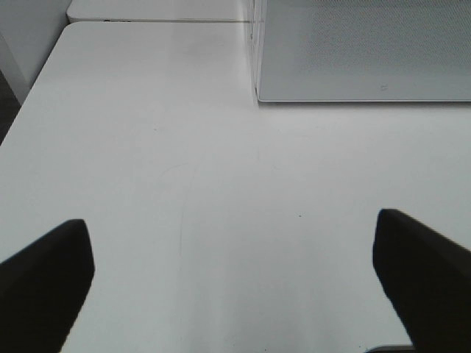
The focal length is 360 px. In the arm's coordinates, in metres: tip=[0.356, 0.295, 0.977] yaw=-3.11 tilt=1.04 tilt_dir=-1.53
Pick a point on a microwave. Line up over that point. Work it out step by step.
Microwave: at (360, 51)
Going straight down, the gripper lands: below the picture
Offset right in the picture ≈ 0.164 m
Offset up in the picture ≈ 0.348 m
Picture right, in the arm's axes = (cos(yaw), sin(yaw)) = (cos(-3.11), sin(-3.11)) = (-1.000, -0.032)
Picture up, in the arm's axes = (-sin(yaw), cos(yaw)) = (0.032, -1.000)
Move = offset right · picture right + offset up · picture up = 0.164 · (-1.000, -0.032) + 0.348 · (0.032, -1.000) = (-0.153, -0.353) m
Goal = tip + move = (0.356, 0.295) + (-0.153, -0.353) = (0.203, -0.058) m
Distance to move = √((-0.153)² + (-0.353)²) = 0.385 m
Lined up already (within 0.02 m)? 0.385 ≥ 0.02, so no
